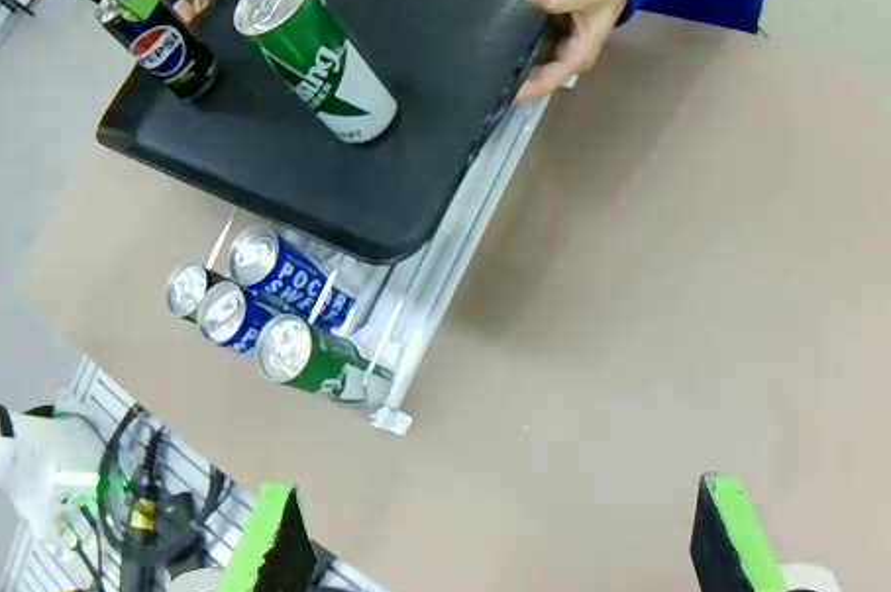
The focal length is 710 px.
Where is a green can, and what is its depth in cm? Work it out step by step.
Pixel: (301, 355)
Edges: (308, 389), (334, 336)
Size in pixels = √((334 − 308)² + (389 − 336)²) = 59 px
Actual size ≈ 4.6 cm
Distance from the camera = focal length × actual size ÷ size in pixels = 710 × 4.6 ÷ 59 = 55.4 cm
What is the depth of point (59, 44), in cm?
277.8
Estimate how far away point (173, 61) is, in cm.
52.3
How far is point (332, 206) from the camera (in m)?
0.500
